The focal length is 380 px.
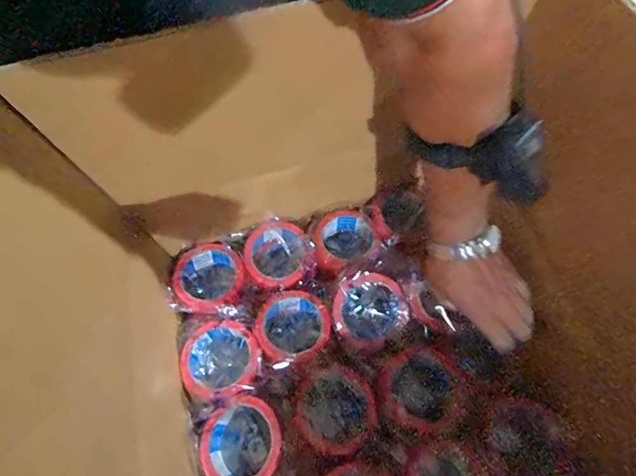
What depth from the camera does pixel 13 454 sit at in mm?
266

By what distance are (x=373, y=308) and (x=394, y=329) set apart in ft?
0.125

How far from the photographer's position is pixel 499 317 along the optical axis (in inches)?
16.99

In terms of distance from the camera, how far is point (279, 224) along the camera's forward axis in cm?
57.3

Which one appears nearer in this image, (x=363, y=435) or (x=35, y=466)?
(x=35, y=466)

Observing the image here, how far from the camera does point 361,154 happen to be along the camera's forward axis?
0.548 m

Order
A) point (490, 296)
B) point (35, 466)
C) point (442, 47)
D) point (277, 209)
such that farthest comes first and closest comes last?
point (277, 209), point (490, 296), point (35, 466), point (442, 47)

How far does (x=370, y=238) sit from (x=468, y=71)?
1.218 feet

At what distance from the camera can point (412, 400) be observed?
48.4cm

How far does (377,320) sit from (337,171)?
218 millimetres

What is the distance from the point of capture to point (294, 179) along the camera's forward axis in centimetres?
55.7

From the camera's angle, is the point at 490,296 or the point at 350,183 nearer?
the point at 490,296

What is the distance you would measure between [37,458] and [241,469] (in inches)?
9.98

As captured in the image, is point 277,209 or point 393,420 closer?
point 393,420

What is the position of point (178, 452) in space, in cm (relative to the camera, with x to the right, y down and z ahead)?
(-15.2, 23.3, 42.8)

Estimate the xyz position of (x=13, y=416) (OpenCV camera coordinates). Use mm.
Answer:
(-224, 131, 284)

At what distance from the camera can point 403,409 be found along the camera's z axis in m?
0.483

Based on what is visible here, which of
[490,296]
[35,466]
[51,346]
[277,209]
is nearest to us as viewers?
[35,466]

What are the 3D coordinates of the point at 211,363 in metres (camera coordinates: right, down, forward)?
(-0.135, 0.160, 0.495)

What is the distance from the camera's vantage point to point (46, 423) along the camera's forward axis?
301 mm

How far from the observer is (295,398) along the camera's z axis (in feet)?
1.587

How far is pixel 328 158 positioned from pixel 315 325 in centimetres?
23.7

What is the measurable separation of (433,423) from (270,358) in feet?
0.687
